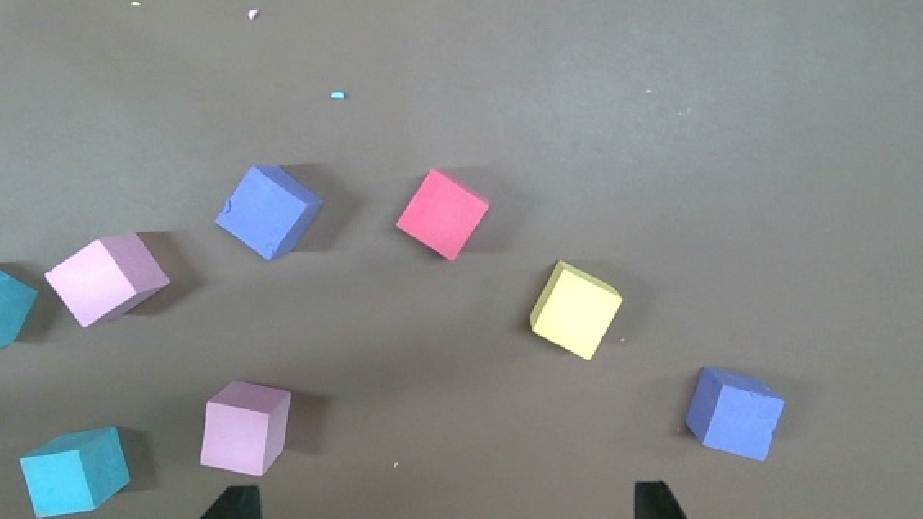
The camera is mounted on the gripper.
the purple block seen at (x=735, y=413), width
(in centimeters) Answer: 7.9
